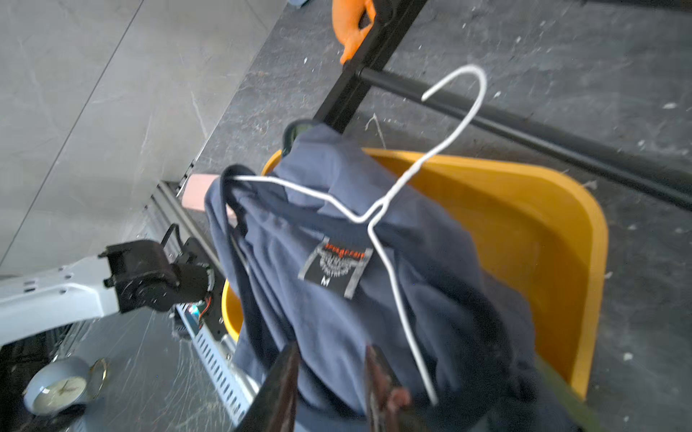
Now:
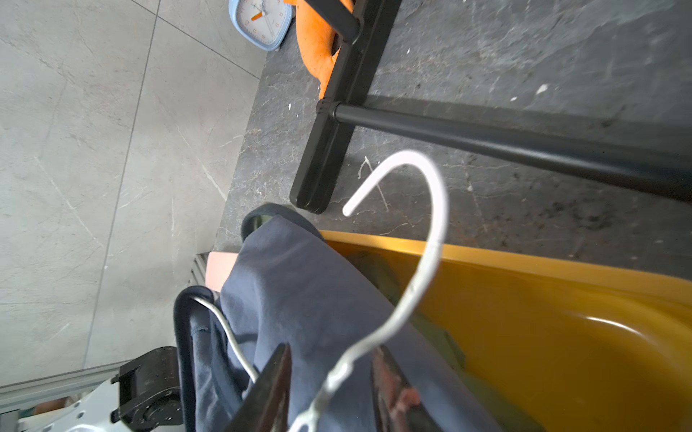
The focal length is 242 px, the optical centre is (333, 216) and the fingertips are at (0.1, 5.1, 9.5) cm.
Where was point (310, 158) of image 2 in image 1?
[333, 102]
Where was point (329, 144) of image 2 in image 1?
[349, 96]
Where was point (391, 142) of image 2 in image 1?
[397, 107]
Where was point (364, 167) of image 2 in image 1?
[372, 122]
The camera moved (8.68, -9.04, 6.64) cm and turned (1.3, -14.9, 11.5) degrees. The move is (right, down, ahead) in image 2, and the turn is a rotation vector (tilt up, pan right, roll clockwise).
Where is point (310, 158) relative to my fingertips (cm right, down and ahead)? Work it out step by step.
Match in image 1: (333, 102)
Lens distortion: small
With the camera's turn undone = (333, 102) rotated by (-1.3, 14.9, -11.5) degrees = (374, 102)
Disparity in x = 374 - 310 = 64 px
Pixels from centre = 374 - 333 = 41 px
Depth = (focal length * move right - pixels from centre * move ahead) / disparity = (242 * 8.68 - 41 * 6.64) / 64 = (2100.56 - 272.24) / 64 = 1828.32 / 64 = 28.6 cm
Right of the camera: about -2.7 cm
Down from the camera: about -6.4 cm
Offset = (right, down, depth) - fingertips = (-2.7, -6.4, 28.6) - (0.1, 5.1, 9.5) = (-2.8, -11.5, 19.1) cm
Between the fingers? no
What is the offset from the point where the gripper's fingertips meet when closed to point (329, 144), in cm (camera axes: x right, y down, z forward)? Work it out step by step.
Match in image 1: (349, 96)
Lens distortion: small
With the camera's turn undone = (349, 96) rotated by (-1.3, 14.9, -11.5) degrees = (389, 91)
Disparity in x = 389 - 329 = 60 px
Pixels from centre = 389 - 333 = 56 px
Depth = (focal length * move right - pixels from centre * move ahead) / disparity = (242 * 8.68 - 56 * 6.64) / 60 = (2100.56 - 371.84) / 60 = 1728.72 / 60 = 28.8 cm
Right of the camera: about -0.5 cm
Down from the camera: about -8.0 cm
Offset = (right, down, depth) - fingertips = (-0.5, -8.0, 28.8) - (0.1, 5.1, 9.5) = (-0.6, -13.1, 19.3) cm
Between the fingers? no
